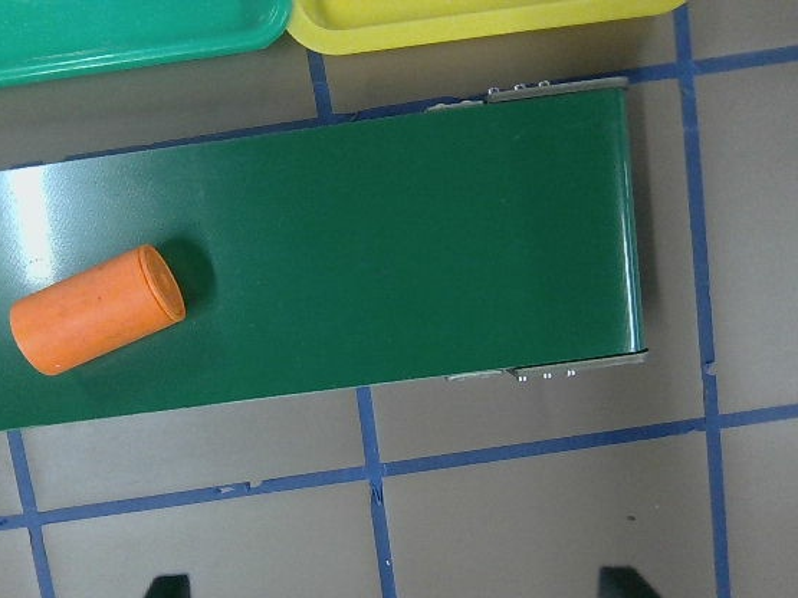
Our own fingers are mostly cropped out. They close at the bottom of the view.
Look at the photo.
In the tool frame, what's the up-or-down component of the offset to the orange cylinder @ column 122, row 301 from the tool axis in cm?
=> 5.9cm up.
Lateral offset, tool tip to the orange cylinder @ column 122, row 301 in cm?
=> 13.0cm to the left.
Forward gap along the gripper's pointing direction between gripper tips and the orange cylinder @ column 122, row 301 in cm?
=> 20.8cm.
